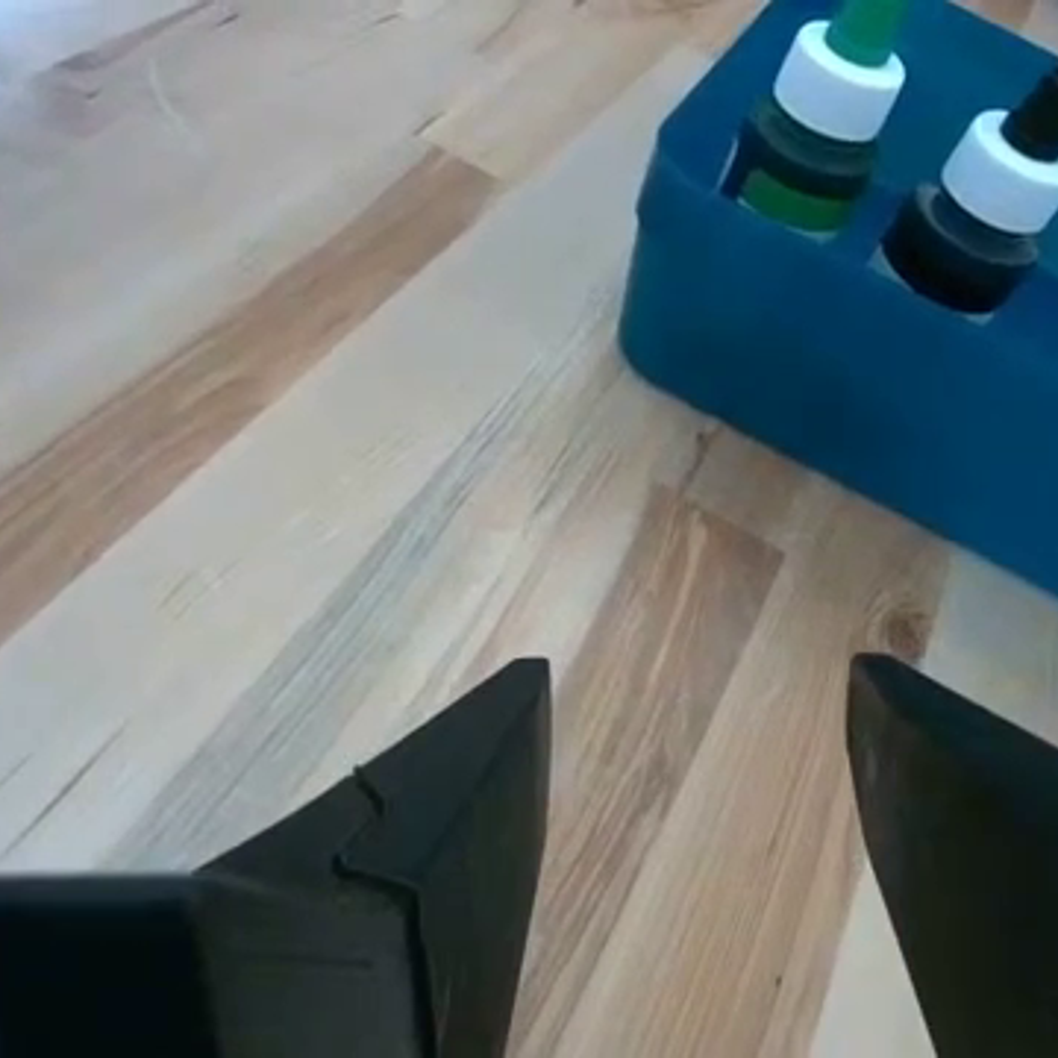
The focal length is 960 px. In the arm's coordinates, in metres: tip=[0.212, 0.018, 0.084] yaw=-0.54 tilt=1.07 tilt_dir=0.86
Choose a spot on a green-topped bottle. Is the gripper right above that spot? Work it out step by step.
Green-topped bottle: at (821, 133)
Going straight down, the gripper lands at: (523, 949)
Error right in the picture: about 0.037 m
Error up in the picture: about 0.155 m
Picture right, in the arm's axes = (cos(yaw), sin(yaw)) = (cos(-0.54), sin(-0.54)) = (0.858, -0.514)
Picture up, in the arm's axes = (-sin(yaw), cos(yaw)) = (0.514, 0.858)
Move = error right * picture right + error up * picture up = 0.037 * (0.858, -0.514) + 0.155 * (0.514, 0.858) = (0.111, 0.114) m
New position = tip + move = (0.212, 0.018) + (0.111, 0.114) = (0.323, 0.132) m
Length of the move = sqrt(0.111^2 + 0.114^2) = 0.159 m
Lined up (within 0.02 m)? 0.159 >= 0.02, so no
